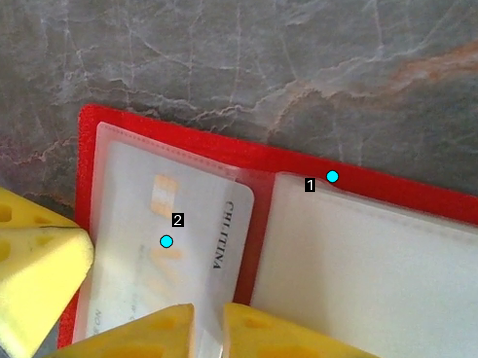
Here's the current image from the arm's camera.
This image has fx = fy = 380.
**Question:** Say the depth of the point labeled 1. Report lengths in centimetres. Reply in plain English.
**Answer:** From the lens, the point labeled 1 is about 8.4 centimetres away.

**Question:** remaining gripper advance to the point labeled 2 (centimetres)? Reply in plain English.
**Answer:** Ignoring sideways offset, the point labeled 2 is ahead of the fingertips along the gripper's axis by 1.9 centimetres.

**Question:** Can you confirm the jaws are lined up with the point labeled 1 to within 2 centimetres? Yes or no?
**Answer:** no

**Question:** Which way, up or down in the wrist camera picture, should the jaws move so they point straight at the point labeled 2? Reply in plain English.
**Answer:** In the camera picture, the vertical way to aim at the point labeled 2 is up.

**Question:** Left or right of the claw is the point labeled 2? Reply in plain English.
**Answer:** In the photo, the point labeled 2 is found to the left of the gripper.

